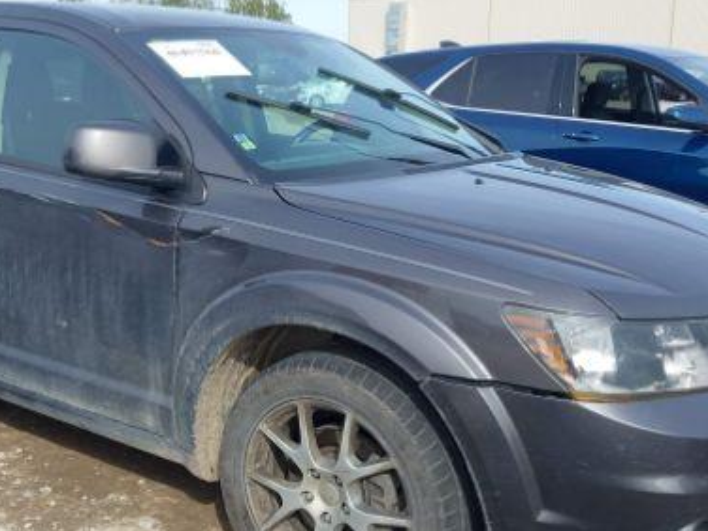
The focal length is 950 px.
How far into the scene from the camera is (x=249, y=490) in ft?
9.24

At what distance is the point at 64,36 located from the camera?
3277 millimetres

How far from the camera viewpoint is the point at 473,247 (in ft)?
8.29

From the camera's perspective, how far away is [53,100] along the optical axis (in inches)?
130

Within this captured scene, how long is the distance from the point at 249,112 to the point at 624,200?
4.07 feet

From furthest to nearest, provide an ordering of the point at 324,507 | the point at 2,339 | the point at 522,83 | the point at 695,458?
the point at 522,83 → the point at 2,339 → the point at 324,507 → the point at 695,458

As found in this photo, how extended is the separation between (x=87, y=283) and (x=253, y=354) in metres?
0.63

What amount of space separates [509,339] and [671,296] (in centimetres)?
42

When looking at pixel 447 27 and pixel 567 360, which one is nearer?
pixel 567 360

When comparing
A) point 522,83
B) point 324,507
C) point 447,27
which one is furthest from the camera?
point 447,27

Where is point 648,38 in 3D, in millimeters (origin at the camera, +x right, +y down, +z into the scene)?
(14483, -11206, 49265)

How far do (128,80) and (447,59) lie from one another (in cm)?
429

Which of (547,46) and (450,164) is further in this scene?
(547,46)

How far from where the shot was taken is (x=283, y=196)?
2.79 m

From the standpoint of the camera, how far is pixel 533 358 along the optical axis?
2325mm

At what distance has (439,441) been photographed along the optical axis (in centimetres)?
248

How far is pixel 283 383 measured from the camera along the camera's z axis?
2.69 m

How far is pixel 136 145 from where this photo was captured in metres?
2.78

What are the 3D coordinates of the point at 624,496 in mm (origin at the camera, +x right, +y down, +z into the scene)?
(636, 547, 2313)

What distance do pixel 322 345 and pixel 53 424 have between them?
5.98 ft

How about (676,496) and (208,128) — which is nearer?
(676,496)

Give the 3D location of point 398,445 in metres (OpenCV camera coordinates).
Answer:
(0.11, 0.47, 2.50)

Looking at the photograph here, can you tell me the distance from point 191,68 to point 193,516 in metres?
1.55
